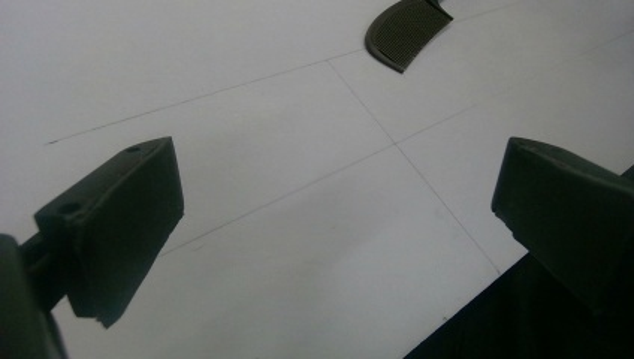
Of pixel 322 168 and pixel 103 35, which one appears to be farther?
pixel 103 35

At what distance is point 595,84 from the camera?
1.054ft

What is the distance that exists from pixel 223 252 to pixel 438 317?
0.124 meters

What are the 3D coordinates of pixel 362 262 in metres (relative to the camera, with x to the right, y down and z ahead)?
(0.026, 0.047, 0.186)

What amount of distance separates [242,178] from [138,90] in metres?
0.096

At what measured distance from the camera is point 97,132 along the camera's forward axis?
0.194 metres

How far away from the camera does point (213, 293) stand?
0.534 ft

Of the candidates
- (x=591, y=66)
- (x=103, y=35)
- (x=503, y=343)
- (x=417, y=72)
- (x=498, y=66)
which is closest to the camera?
(x=503, y=343)

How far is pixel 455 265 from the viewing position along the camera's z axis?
0.196 meters

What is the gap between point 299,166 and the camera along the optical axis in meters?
0.210

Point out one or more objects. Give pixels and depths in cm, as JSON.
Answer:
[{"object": "knife blade", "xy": [407, 27], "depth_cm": 29.8}]

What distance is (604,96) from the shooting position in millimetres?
314

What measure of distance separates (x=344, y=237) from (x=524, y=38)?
30.9 cm

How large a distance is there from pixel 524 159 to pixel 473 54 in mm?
274

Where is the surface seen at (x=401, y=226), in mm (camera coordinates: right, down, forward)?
(53, 29, 203)

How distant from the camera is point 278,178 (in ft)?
0.665

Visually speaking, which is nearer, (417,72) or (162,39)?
(162,39)

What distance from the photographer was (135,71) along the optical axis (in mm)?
223
